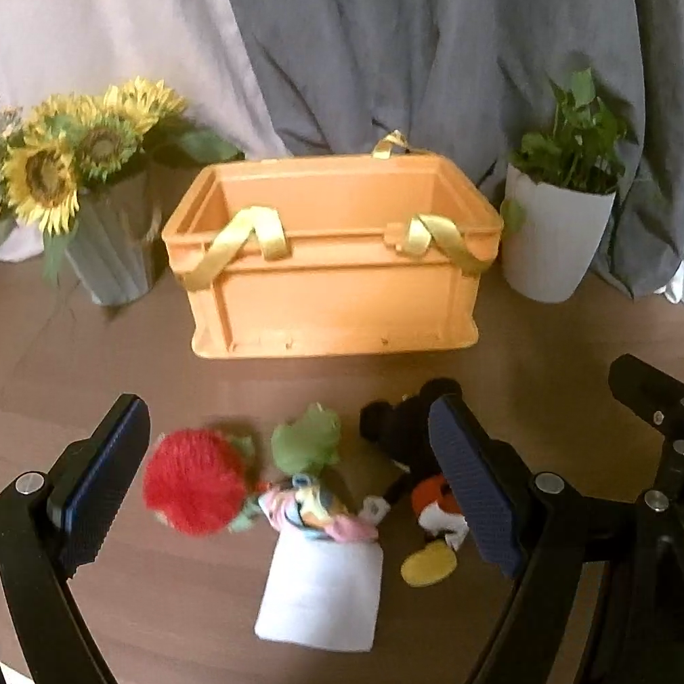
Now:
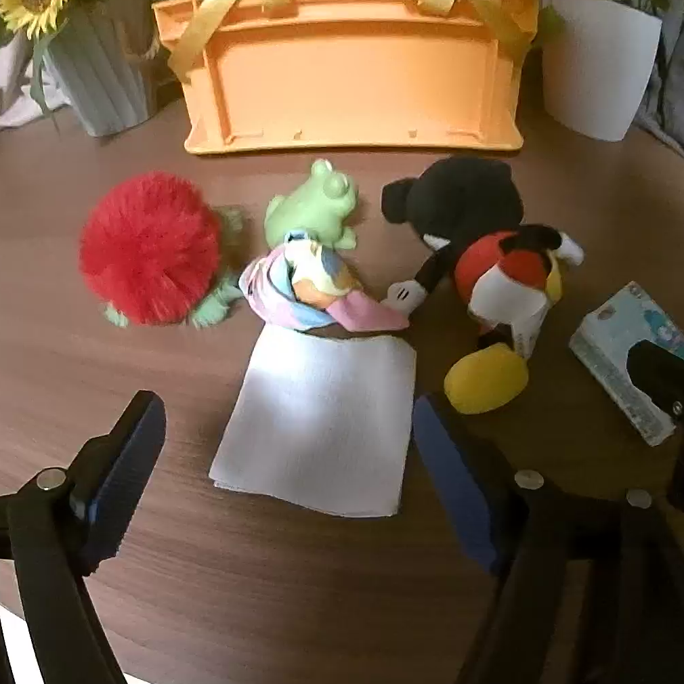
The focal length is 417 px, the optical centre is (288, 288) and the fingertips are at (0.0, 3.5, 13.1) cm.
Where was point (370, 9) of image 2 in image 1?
[354, 251]
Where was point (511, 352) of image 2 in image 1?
[446, 547]
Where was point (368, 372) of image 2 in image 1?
[351, 567]
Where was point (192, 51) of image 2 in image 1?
[201, 282]
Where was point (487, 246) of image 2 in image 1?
[432, 485]
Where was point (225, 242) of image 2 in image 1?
[244, 466]
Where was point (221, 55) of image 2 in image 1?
[225, 281]
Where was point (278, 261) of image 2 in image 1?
[290, 503]
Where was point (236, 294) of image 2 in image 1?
[258, 510]
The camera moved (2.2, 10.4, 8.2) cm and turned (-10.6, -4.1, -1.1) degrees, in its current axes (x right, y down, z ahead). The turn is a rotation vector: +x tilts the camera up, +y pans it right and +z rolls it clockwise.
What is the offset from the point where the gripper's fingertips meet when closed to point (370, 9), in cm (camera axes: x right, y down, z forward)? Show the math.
Match in image 1: (354, 251)
Lens distortion: too large to triangulate
Estimated depth ≈ 23.7 cm
Right of the camera ≈ 5.6 cm
Down from the camera ≈ -19.3 cm
Offset = (right, down, depth) - fingertips = (5.6, -19.3, 23.7) - (0.0, 3.5, 13.1) = (5.6, -22.8, 10.6) cm
Would the fingertips close on that exact spot? no
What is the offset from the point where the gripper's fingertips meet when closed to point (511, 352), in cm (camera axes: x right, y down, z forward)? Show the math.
Match in image 1: (446, 547)
Lens distortion: too large to triangulate
Estimated depth ≈ 15.8 cm
Right of the camera ≈ 9.5 cm
Down from the camera ≈ 2.7 cm
Offset = (right, down, depth) - fingertips = (9.5, 2.7, 15.8) - (0.0, 3.5, 13.1) = (9.5, -0.8, 2.7) cm
Would the fingertips close on that exact spot? no
